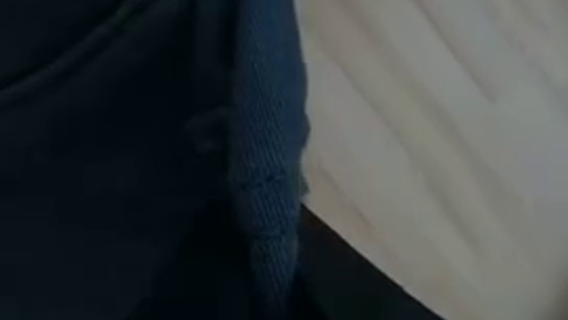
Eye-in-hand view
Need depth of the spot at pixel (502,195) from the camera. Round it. Roughly 31 centimeters
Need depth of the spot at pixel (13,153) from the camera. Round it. Roughly 18 centimeters
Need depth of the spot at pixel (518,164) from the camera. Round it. Roughly 31 centimeters
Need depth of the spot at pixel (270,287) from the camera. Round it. Roughly 8 centimeters
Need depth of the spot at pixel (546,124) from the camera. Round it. Roughly 32 centimeters
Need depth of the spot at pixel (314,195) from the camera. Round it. Roughly 27 centimeters
